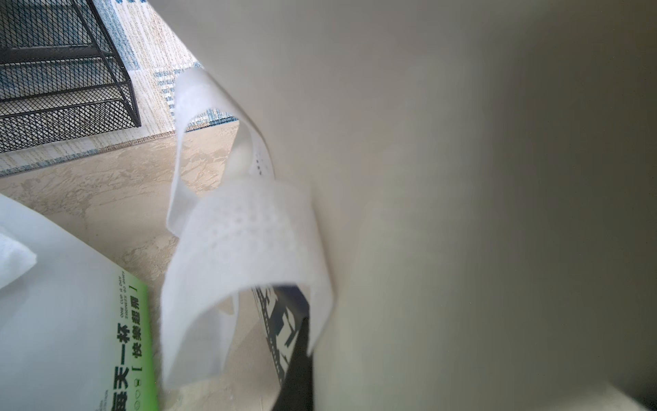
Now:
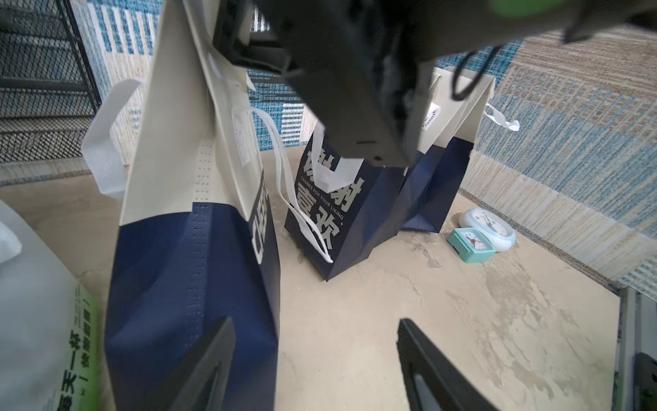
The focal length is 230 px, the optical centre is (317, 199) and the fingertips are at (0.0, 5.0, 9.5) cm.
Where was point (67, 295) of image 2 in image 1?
[111, 285]
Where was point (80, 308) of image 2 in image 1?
[126, 297]
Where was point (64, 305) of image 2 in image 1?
[108, 297]
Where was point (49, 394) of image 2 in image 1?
[101, 395]
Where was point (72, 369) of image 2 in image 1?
[123, 363]
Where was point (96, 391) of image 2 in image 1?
[152, 376]
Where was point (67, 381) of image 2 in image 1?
[119, 377]
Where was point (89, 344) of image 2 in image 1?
[139, 332]
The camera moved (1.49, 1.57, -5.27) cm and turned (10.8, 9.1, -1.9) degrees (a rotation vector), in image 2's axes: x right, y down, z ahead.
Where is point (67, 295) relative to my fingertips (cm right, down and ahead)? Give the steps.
Same point in image 1: (111, 285)
Lens distortion: small
With the camera's turn undone = (111, 285) rotated by (-10.8, -9.1, 1.9) degrees = (-1, 353)
Shift in x = -1 - 67 = -68 px
Pixels from centre = -1 - 317 = -318 px
Depth = (focal length × move right - pixels from centre × move ahead) / shift = (230 × 1.49 - (-318) × (-5.27)) / (-68) = (342.7 - 1675.86) / (-68) = -1333.16 / (-68) = 19.6 cm
Right of the camera ≈ -21.4 cm
Down from the camera ≈ 7.7 cm
Offset = (right, down, depth) - fingertips = (-21.4, 7.7, 19.6) - (0.0, 5.0, 9.5) = (-21.4, 2.7, 10.1) cm
Would the fingertips close on that exact spot? no
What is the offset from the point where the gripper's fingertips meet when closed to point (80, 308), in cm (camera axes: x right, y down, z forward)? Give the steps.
Same point in image 1: (126, 297)
Lens distortion: small
With the camera's turn undone = (126, 297) rotated by (-10.8, -9.1, 1.9) degrees = (19, 369)
Shift in x = 19 - 80 = -61 px
Pixels from centre = 19 - 317 = -298 px
Depth = (focal length × move right - pixels from centre × move ahead) / shift = (230 × 1.49 - (-298) × (-5.27)) / (-61) = (342.7 - 1570.46) / (-61) = -1227.76 / (-61) = 20.1 cm
Right of the camera ≈ -20.8 cm
Down from the camera ≈ 9.0 cm
Offset = (right, down, depth) - fingertips = (-20.8, 9.0, 20.1) - (0.0, 5.0, 9.5) = (-20.8, 4.0, 10.6) cm
Would the fingertips close on that exact spot? no
